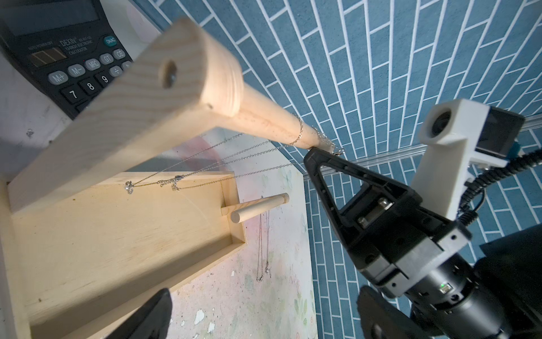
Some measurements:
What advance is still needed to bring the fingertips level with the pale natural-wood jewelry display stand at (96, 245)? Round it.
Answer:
Around 10 cm.
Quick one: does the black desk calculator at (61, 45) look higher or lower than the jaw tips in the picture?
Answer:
Higher.
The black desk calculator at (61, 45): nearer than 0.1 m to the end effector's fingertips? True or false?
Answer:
False.
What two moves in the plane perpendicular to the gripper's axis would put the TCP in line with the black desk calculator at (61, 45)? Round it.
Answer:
Left by 22 cm and up by 12 cm.
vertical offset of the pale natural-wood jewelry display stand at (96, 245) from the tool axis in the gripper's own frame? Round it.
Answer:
Down by 7 cm.
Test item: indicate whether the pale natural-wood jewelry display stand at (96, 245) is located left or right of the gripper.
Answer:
Left.
